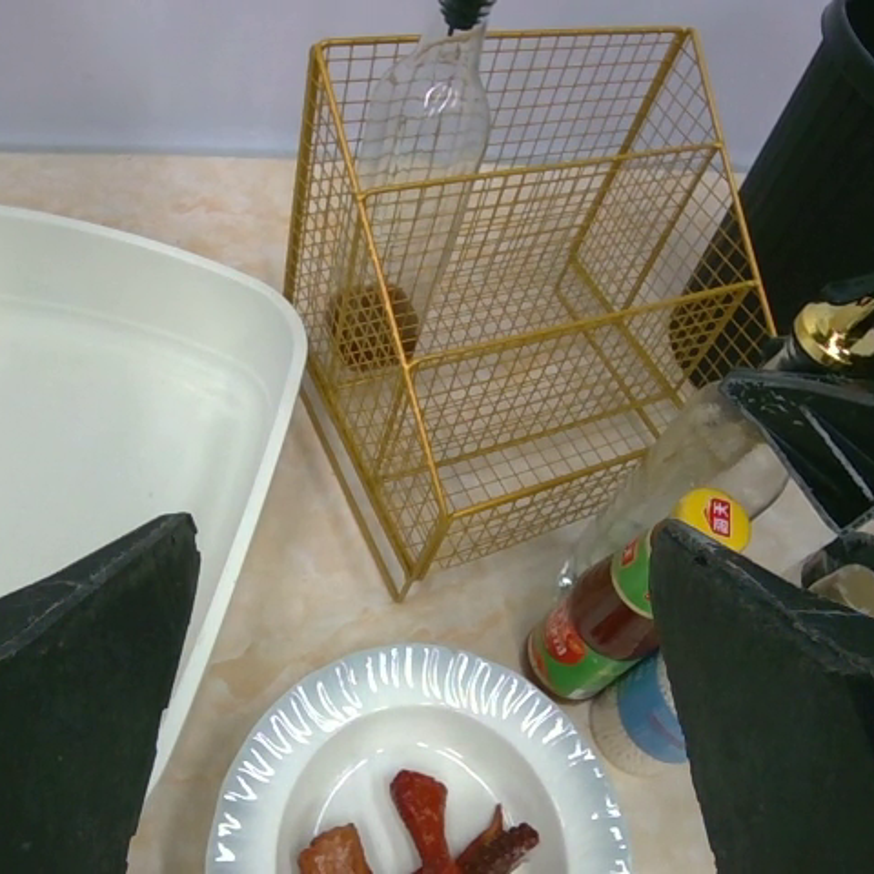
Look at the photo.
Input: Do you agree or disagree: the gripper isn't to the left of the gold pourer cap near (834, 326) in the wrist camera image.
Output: disagree
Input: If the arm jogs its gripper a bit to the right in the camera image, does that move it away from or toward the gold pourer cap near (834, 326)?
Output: toward
